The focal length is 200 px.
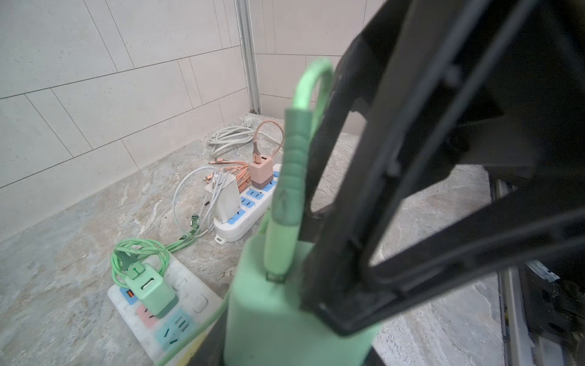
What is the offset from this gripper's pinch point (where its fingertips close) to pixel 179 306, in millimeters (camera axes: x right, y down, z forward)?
(-121, 71, 147)

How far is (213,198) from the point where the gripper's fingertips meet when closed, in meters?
0.228

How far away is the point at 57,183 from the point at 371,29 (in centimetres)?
63.0

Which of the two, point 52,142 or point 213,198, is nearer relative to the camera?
point 213,198

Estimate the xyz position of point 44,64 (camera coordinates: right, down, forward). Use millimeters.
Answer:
(-440, -227, 377)

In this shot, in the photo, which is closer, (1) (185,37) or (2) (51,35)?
(2) (51,35)

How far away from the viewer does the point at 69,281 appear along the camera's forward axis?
30.7 cm

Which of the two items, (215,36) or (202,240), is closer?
(202,240)

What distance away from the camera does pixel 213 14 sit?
59.4 centimetres

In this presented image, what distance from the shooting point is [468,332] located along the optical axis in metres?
0.227

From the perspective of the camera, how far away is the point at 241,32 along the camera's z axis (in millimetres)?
676

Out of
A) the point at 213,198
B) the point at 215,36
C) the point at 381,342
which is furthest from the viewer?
the point at 215,36

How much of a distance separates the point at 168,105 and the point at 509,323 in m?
0.765

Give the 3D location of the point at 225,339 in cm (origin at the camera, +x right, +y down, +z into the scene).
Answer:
(-1.7, 4.0, 6.0)

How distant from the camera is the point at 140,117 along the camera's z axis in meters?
0.527

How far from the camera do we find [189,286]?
0.258 meters

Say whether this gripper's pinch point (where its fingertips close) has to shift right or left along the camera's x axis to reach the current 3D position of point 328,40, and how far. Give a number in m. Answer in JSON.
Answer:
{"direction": "right", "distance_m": 0.128}

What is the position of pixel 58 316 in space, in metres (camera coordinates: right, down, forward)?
(-0.299, 0.150, 0.270)

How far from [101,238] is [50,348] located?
0.544ft

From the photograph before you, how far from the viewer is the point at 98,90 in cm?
44.7

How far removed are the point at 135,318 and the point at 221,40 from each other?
0.706 meters

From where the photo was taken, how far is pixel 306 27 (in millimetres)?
583

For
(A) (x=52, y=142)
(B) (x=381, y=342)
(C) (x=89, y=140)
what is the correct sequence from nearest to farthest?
(B) (x=381, y=342)
(A) (x=52, y=142)
(C) (x=89, y=140)

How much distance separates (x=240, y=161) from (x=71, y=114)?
0.353m

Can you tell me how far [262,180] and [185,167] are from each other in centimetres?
25.9

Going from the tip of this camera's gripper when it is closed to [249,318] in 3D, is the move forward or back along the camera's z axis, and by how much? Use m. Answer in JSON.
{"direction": "back", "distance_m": 0.041}

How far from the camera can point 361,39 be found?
0.264 feet
